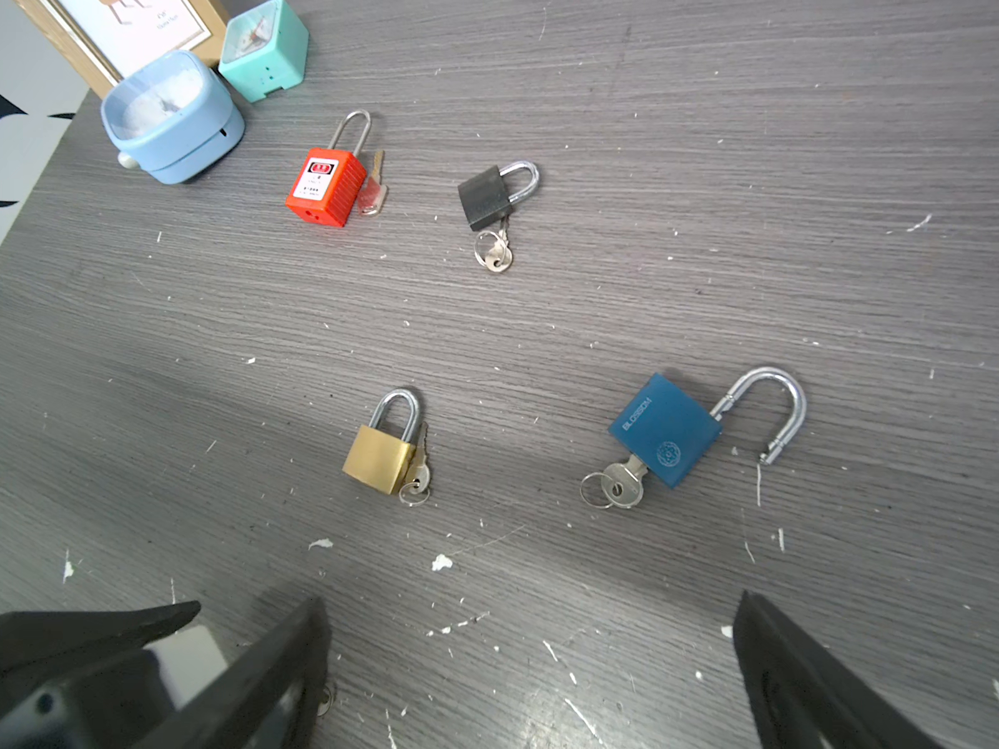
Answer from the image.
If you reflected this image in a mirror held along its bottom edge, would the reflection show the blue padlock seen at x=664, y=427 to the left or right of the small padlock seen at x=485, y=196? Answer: Right.
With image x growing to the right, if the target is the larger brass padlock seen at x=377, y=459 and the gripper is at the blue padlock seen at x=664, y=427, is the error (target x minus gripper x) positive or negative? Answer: Negative.
